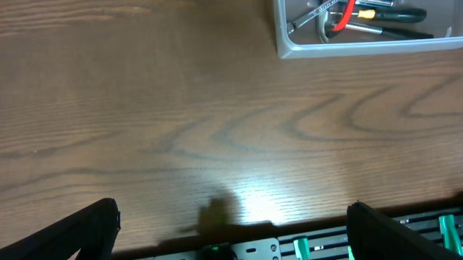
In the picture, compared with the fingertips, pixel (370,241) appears lower.
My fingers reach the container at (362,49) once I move 6.9 in right, 1.3 in up and 10.2 in forward.
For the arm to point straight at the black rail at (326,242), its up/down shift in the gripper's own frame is 9.7 in down.
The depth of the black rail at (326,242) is 14.3 in.
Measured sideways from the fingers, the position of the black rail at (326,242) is 5.8 in right.
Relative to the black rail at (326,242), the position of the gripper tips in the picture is higher.
